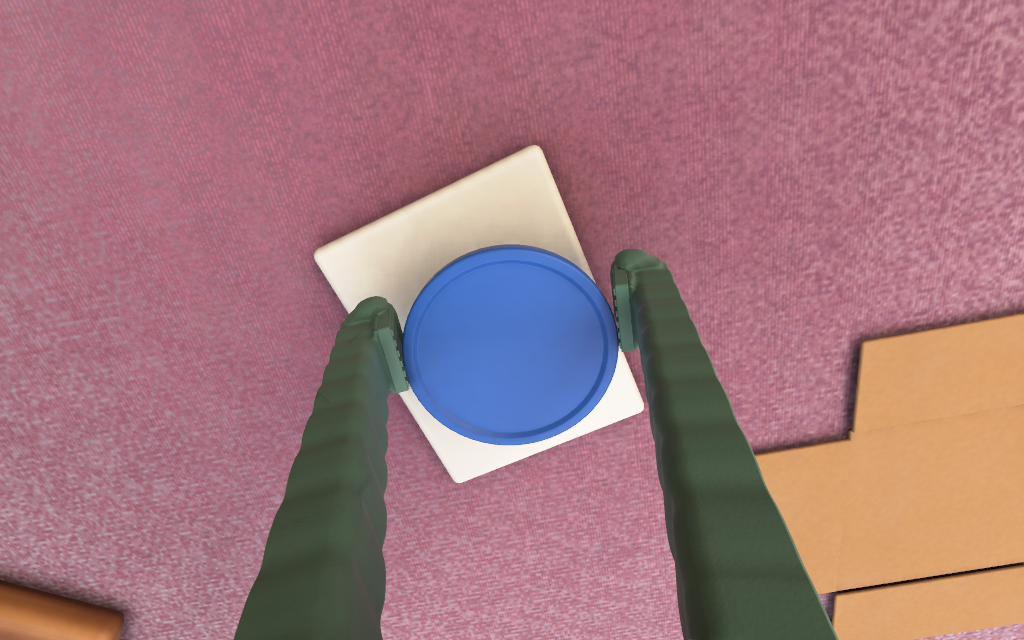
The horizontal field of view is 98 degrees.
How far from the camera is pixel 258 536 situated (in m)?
0.336

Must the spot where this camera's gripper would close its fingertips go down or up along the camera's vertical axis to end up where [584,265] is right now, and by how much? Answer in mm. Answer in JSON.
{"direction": "up", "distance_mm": 27}

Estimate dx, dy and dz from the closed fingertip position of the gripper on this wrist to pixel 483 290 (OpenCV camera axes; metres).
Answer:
(-0.010, -0.009, -0.036)

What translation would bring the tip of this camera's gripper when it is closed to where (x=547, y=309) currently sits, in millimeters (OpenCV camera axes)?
(19, 0, -32)

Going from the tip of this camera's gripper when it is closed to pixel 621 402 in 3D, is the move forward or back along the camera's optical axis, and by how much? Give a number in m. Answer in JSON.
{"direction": "forward", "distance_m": 0.055}

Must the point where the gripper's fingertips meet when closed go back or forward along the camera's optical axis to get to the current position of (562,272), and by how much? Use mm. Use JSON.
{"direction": "back", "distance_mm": 39}

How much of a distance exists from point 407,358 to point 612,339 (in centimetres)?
9.4

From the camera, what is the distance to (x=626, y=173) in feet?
0.824

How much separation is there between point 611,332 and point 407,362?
95mm

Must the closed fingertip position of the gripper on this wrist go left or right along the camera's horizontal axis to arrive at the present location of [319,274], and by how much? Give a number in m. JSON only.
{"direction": "left", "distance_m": 0.111}

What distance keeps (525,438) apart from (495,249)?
9.6 centimetres

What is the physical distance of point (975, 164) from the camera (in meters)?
0.255

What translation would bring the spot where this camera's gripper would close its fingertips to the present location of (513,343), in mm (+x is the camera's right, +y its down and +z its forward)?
(4, 15, -26)

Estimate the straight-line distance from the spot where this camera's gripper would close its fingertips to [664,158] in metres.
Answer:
0.123

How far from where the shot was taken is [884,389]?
0.298 m

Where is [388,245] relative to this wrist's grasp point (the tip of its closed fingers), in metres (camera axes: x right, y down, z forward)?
(-0.065, -0.037, 0.015)

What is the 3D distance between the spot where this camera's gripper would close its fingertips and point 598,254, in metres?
0.073

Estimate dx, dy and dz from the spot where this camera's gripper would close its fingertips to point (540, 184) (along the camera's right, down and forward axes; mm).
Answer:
(18, -68, 6)

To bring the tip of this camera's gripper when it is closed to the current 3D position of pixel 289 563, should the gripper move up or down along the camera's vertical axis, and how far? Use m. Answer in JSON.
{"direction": "down", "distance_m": 0.050}

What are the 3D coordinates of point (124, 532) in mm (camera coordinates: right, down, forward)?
(-285, 156, 330)
